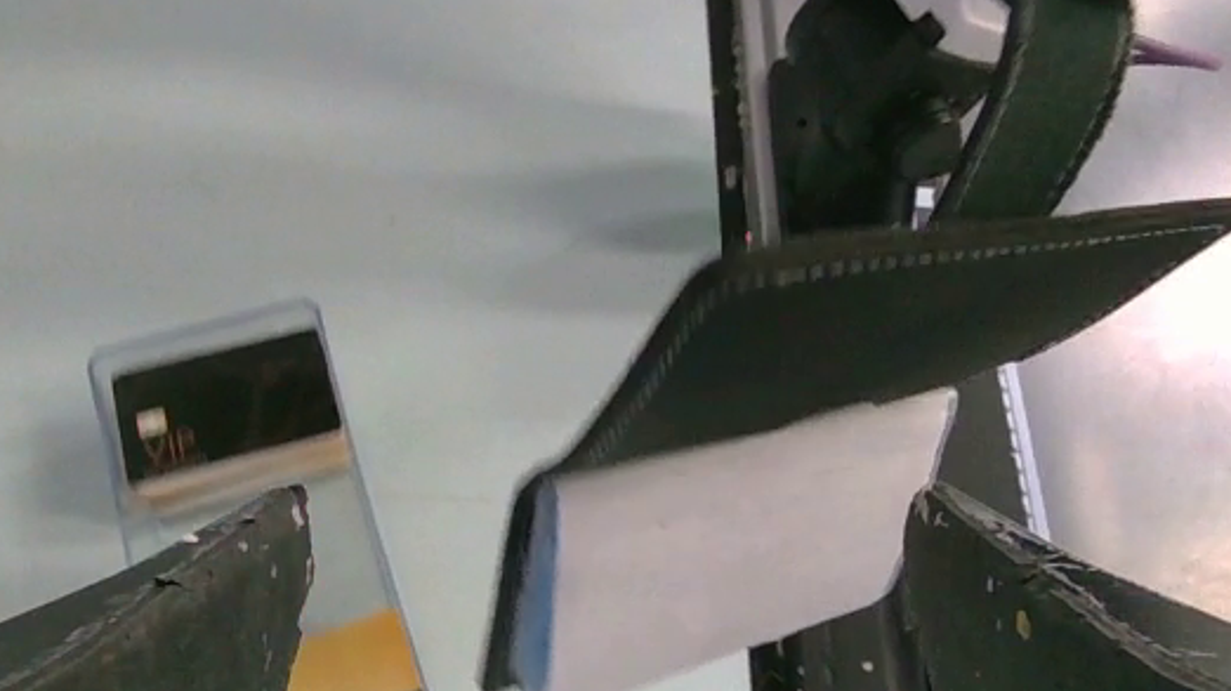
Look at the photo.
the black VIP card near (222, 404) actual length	8.6cm
